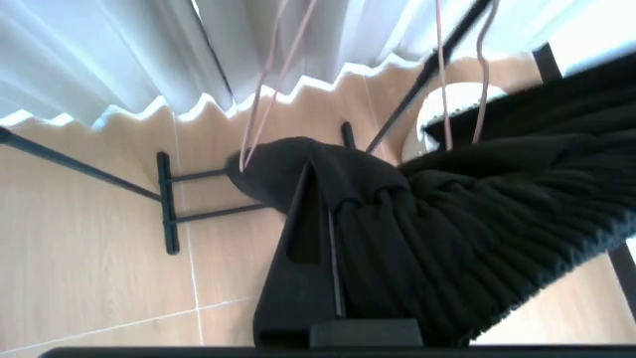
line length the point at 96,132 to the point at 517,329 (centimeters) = 181
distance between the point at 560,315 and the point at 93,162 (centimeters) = 191
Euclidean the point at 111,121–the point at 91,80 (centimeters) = 33
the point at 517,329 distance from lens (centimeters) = 123
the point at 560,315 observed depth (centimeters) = 125
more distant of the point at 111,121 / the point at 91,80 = point at 111,121
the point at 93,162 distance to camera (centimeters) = 126
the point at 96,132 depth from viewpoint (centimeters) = 129
